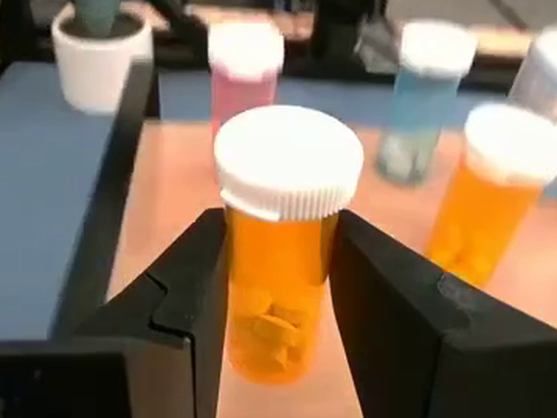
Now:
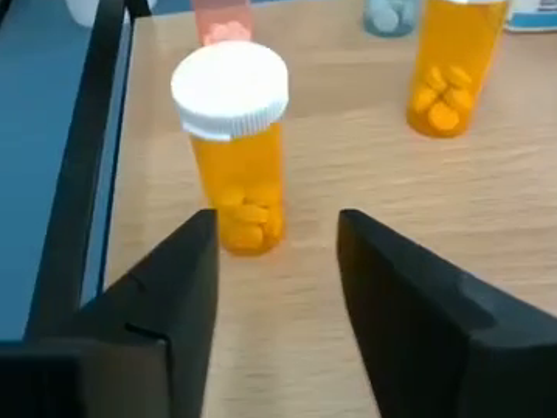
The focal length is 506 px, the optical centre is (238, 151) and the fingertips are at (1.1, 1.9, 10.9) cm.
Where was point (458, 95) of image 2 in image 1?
[476, 261]
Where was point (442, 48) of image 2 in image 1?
[466, 212]
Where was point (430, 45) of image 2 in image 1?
[453, 206]
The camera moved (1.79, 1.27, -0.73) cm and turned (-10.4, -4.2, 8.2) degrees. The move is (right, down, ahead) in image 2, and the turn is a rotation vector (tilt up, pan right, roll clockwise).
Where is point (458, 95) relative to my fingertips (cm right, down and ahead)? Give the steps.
In image 1: (476, 261)
Lens distortion: small
Corrected for the turn = (476, 261) rotated by (10.4, 4.2, -8.2) degrees = (526, 132)
Parallax in x = 526 − 458 = 68 px
Pixels from centre = 526 − 238 = 288 px
Depth = (focal length × move right − pixels from centre × move ahead) ÷ parallax = (506 × 1.79 − 288 × (-0.73)) ÷ 68 = (905.74 − (-210.24)) ÷ 68 = 1115.98 ÷ 68 = 16.4 cm
Right of the camera = (x − centre x) × depth ÷ focal length = (458 − 238) × 16.4 ÷ 506 = 7.1 cm
Down from the camera = (y − centre y) × depth ÷ focal length = (95 − 151) × 16.4 ÷ 506 = -1.8 cm
From the fingertips = (right, down, depth) − fingertips = (7.1, -1.8, 16.4) − (1.1, 1.9, 10.9) = (6.0, -3.7, 5.5) cm
Between the fingers? no
